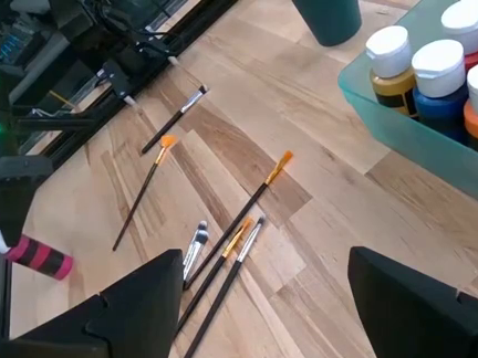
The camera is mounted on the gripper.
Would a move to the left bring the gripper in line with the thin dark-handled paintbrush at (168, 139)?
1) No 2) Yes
2) Yes

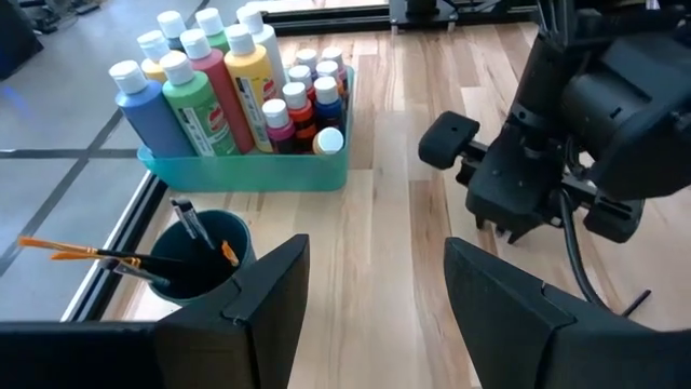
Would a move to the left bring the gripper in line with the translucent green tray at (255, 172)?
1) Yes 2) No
1) Yes

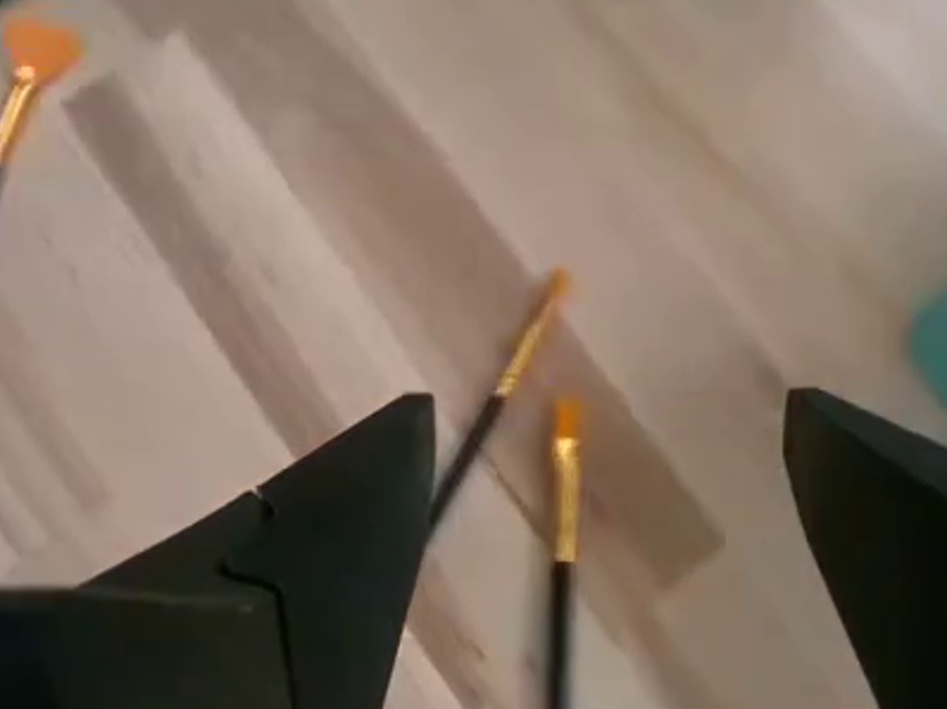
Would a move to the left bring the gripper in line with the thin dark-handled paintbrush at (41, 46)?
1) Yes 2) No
1) Yes

